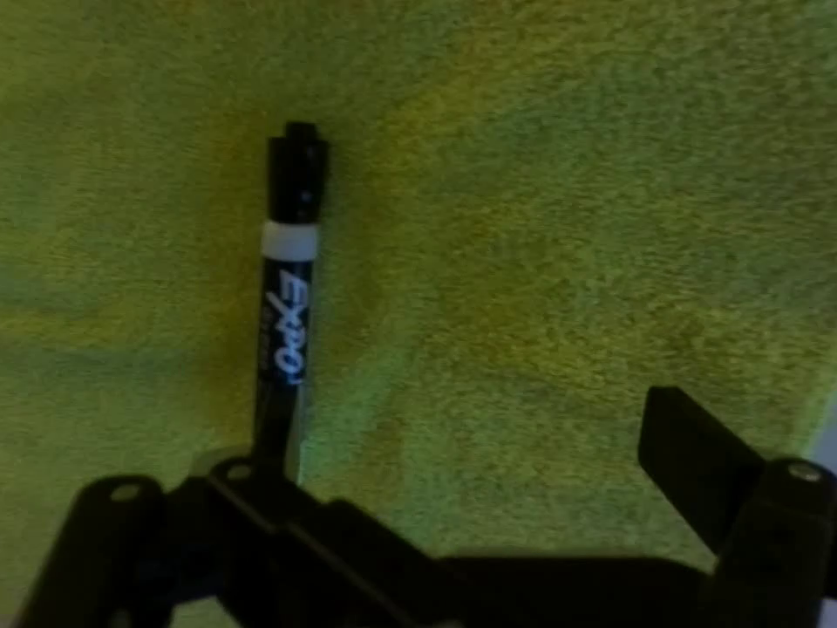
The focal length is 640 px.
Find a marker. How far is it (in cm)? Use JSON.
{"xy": [296, 151], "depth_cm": 18.0}
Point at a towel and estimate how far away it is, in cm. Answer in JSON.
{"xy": [614, 216], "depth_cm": 16.2}
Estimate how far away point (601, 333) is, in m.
0.172
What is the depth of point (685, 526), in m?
0.179
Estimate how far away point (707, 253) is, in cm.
15.6
